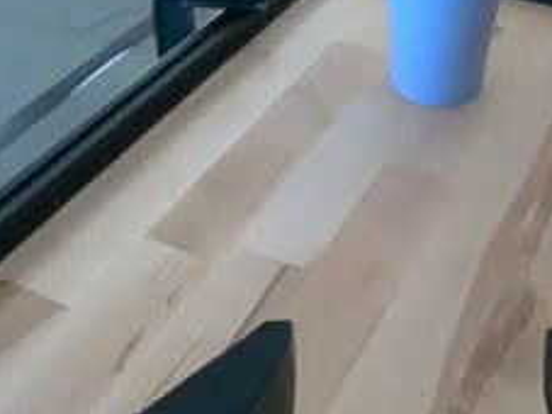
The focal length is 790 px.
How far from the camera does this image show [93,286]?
0.38 metres

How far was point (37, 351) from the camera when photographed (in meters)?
0.35

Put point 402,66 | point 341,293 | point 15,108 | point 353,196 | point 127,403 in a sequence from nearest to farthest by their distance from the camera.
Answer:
point 127,403 < point 341,293 < point 353,196 < point 402,66 < point 15,108

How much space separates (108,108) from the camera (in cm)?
47.0

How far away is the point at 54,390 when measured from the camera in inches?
13.37

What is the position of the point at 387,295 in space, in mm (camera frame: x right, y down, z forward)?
(53, 42, 367)

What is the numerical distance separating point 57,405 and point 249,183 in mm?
159

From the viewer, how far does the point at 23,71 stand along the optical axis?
2190 millimetres

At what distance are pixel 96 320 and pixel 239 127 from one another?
159 millimetres

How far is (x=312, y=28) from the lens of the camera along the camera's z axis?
0.56 meters

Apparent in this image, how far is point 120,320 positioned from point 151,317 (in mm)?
14

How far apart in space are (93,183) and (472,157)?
0.21 m

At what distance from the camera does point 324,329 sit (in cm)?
35.4

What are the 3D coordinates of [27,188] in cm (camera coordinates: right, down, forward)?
(-12.7, -0.9, 42.0)

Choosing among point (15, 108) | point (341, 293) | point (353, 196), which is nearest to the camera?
point (341, 293)

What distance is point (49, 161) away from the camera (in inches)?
17.07

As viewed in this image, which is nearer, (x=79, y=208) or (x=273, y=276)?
(x=273, y=276)

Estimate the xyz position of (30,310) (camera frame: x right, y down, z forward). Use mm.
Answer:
(-112, 48, 375)

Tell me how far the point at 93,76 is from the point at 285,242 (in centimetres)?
185.4

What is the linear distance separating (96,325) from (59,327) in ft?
0.05

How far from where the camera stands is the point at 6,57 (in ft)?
7.38

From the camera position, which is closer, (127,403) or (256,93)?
(127,403)

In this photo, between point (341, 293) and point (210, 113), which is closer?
point (341, 293)
